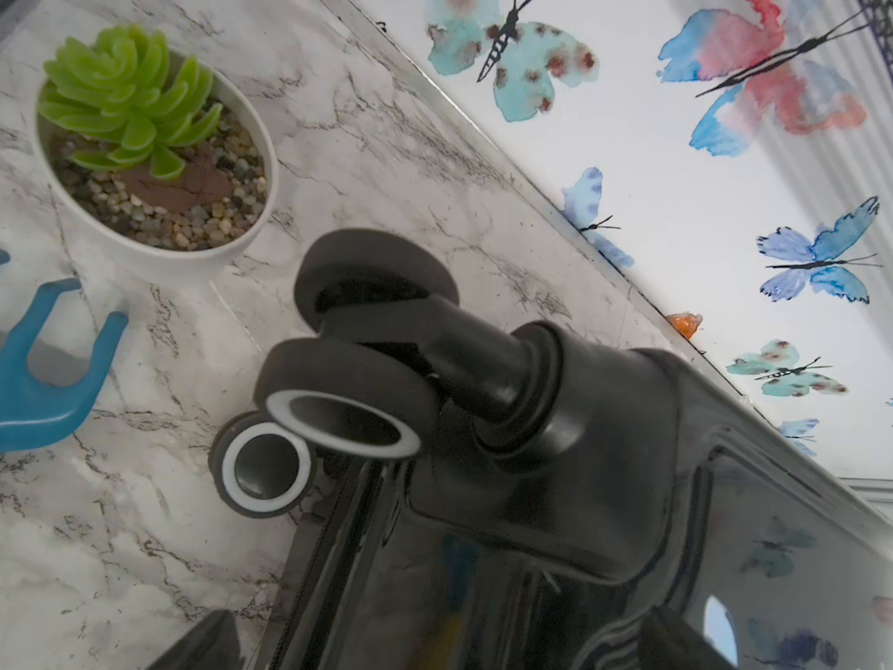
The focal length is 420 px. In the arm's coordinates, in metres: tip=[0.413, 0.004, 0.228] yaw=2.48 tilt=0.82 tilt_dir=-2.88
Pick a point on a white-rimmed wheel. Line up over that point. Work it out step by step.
White-rimmed wheel: pixel (259, 461)
Spot straight below the gripper: (258, 517)
Error right in the picture ~ -0.001 m
Error up in the picture ~ 0.031 m
Picture right, in the arm's axes = (cos(yaw), sin(yaw)) = (cos(2.48), sin(2.48)) = (-0.789, 0.614)
Picture up, in the arm's axes = (-sin(yaw), cos(yaw)) = (-0.614, -0.789)
Move = error right * picture right + error up * picture up = -0.001 * (-0.789, 0.614) + 0.031 * (-0.614, -0.789) = (-0.018, -0.025) m
Goal = tip + move = (0.413, 0.004) + (-0.018, -0.025) = (0.395, -0.021) m
Length of the move = sqrt((-0.018)**2 + (-0.025)**2) = 0.031 m
Lined up before moving (within 0.02 m)? 0.031 >= 0.02, so no
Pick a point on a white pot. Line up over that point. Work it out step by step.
White pot: pixel (180, 264)
Spot straight below the gripper: (258, 517)
Error right in the picture ~ -0.051 m
Error up in the picture ~ 0.116 m
Picture right, in the arm's axes = (cos(yaw), sin(yaw)) = (cos(2.48), sin(2.48)) = (-0.789, 0.614)
Picture up, in the arm's axes = (-sin(yaw), cos(yaw)) = (-0.614, -0.789)
Move = error right * picture right + error up * picture up = -0.051 * (-0.789, 0.614) + 0.116 * (-0.614, -0.789) = (-0.031, -0.123) m
Goal = tip + move = (0.413, 0.004) + (-0.031, -0.123) = (0.382, -0.119) m
Length of the move = sqrt((-0.031)**2 + (-0.123)**2) = 0.127 m
Lined up before moving (within 0.02 m)? 0.127 >= 0.02, so no
